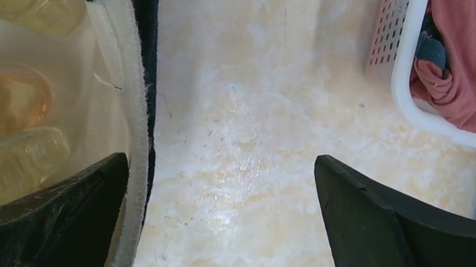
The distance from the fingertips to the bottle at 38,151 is 6.8 inches.
